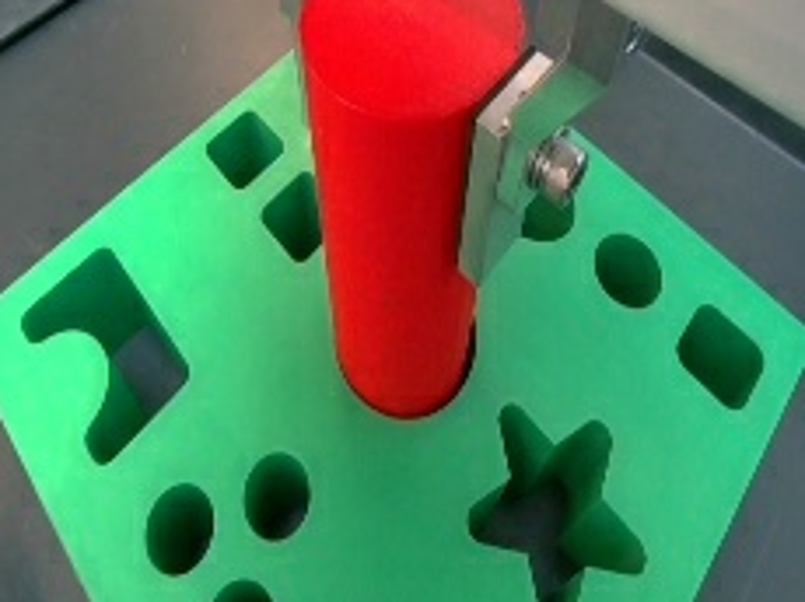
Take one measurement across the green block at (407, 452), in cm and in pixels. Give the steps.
Actual size ≈ 25.3 cm
Opposite edges: (31, 273), (694, 589)
Apparent size = √((694 − 31)² + (589 − 273)²) = 734 px
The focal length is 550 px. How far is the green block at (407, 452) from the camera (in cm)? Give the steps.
Distance = focal length × actual size / apparent size = 550 × 25.3 / 734 = 19.0 cm
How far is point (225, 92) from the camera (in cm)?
32.3
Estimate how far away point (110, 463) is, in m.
0.185
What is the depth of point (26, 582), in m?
0.215
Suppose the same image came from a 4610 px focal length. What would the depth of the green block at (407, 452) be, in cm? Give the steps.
Distance = focal length × actual size / apparent size = 4610 × 25.3 / 734 = 158.9 cm
